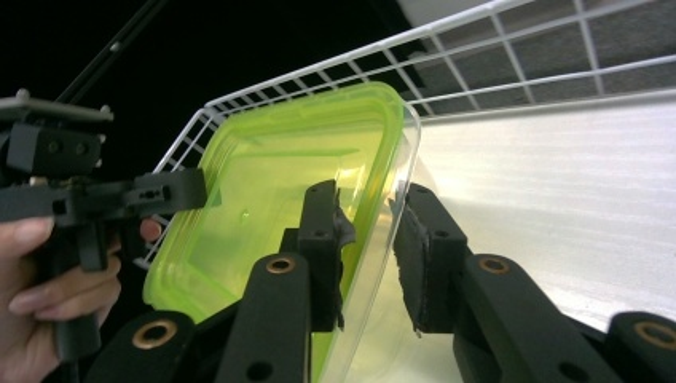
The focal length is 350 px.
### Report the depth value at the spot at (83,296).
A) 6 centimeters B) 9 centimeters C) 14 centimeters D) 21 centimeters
D

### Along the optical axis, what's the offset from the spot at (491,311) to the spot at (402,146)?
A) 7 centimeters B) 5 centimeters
B

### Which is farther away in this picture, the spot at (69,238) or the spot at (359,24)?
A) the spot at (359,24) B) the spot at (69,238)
A

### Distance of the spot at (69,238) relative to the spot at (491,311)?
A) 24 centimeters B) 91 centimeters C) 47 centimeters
A

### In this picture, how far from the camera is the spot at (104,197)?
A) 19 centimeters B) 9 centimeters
A

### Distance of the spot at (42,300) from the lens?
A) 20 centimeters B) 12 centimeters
A

